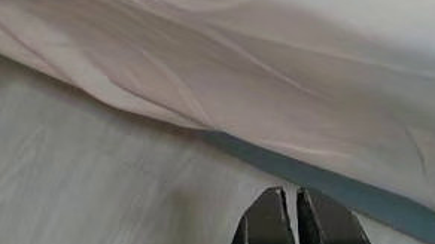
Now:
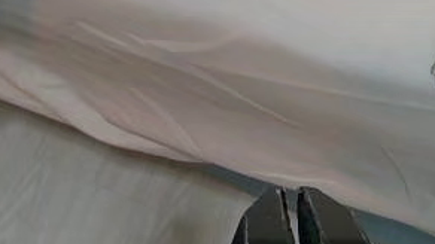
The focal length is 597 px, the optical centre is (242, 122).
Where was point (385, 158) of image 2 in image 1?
[403, 132]
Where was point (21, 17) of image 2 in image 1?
out of view
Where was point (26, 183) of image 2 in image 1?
[27, 144]
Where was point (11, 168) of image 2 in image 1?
[12, 129]
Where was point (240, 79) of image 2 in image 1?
[257, 42]
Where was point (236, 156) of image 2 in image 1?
[245, 125]
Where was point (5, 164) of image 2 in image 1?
[6, 124]
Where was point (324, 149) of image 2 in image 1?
[339, 120]
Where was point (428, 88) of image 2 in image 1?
out of view
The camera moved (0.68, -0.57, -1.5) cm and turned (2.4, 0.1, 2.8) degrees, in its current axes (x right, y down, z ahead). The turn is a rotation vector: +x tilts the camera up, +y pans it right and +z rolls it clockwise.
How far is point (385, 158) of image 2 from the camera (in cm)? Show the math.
Match in image 1: (403, 132)
Lens distortion: small
With the camera's turn undone = (403, 132) rotated by (-2.4, -0.1, -2.8) degrees = (403, 149)
Disparity in x = 403 - 385 = 18 px
Pixels from centre = 403 - 242 = 161 px
Depth = (focal length * move right - pixels from centre * move ahead) / disparity = (597 * 0.68 - 161 * (-1.5)) / 18 = (405.96 - (-241.5)) / 18 = 647.46 / 18 = 36.0 cm
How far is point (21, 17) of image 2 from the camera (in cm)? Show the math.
Match in image 1: out of view, so can't triangulate
Depth ~ 40.5 cm
